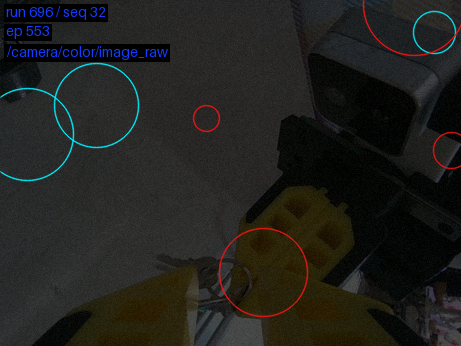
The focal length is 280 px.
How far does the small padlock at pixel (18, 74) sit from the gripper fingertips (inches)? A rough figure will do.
8 inches
